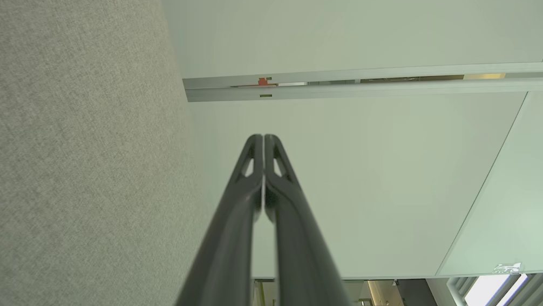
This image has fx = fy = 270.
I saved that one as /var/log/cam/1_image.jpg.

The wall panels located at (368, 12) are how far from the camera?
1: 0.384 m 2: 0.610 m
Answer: 2: 0.610 m
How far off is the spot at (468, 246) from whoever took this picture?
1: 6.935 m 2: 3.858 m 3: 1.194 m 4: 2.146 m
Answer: 3: 1.194 m
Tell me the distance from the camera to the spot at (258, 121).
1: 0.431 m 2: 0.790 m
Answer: 2: 0.790 m
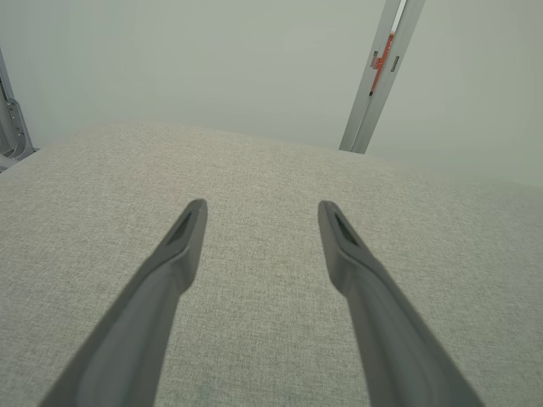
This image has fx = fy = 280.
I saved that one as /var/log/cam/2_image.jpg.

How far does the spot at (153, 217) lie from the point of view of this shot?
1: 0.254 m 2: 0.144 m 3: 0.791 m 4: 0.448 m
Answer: 1: 0.254 m
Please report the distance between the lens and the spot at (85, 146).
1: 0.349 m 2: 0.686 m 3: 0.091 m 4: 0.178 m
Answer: 1: 0.349 m
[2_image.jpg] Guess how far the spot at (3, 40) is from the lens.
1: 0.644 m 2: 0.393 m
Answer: 1: 0.644 m
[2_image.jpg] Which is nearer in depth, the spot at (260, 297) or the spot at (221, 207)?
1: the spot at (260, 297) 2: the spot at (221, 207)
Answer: 1: the spot at (260, 297)
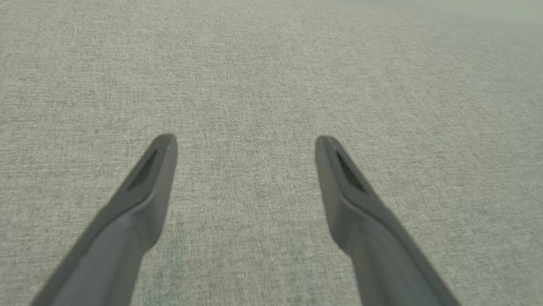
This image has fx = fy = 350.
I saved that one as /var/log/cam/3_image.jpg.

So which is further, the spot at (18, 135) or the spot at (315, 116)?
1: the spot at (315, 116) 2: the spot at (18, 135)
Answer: 1: the spot at (315, 116)
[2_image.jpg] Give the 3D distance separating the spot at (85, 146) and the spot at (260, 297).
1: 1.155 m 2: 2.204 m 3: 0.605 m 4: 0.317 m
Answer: 4: 0.317 m
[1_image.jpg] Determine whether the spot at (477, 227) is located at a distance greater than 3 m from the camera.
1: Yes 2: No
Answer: 2: No
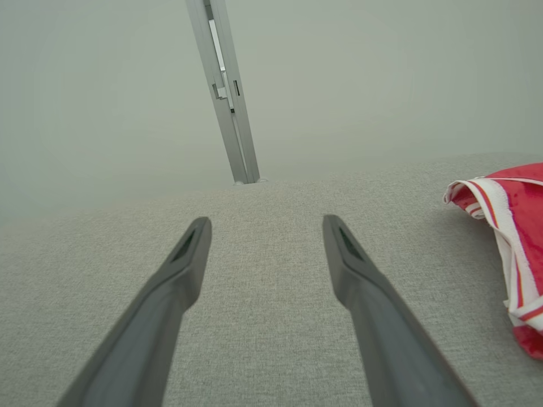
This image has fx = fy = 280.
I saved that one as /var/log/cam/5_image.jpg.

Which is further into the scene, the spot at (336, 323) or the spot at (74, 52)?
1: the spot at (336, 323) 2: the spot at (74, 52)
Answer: 2: the spot at (74, 52)
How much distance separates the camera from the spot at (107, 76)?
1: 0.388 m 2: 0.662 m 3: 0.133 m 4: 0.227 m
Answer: 2: 0.662 m
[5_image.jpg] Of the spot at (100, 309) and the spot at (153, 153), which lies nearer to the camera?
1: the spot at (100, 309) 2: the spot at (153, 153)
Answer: 1: the spot at (100, 309)
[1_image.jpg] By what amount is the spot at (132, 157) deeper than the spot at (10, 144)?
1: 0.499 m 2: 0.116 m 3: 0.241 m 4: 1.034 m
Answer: 2: 0.116 m
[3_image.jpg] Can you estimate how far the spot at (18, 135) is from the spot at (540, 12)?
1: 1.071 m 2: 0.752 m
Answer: 1: 1.071 m
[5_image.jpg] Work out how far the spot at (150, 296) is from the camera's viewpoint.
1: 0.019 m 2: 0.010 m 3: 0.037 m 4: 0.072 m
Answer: 4: 0.072 m
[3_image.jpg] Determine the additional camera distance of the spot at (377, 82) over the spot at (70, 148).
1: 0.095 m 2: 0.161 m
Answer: 1: 0.095 m
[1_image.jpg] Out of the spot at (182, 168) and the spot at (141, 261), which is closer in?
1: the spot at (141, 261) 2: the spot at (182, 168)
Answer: 1: the spot at (141, 261)
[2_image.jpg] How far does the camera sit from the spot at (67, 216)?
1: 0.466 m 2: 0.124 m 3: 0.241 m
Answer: 3: 0.241 m
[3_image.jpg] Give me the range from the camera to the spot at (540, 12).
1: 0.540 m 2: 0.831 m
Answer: 2: 0.831 m
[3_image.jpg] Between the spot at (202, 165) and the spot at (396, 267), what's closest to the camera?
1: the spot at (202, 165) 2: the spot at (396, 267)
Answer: 2: the spot at (396, 267)
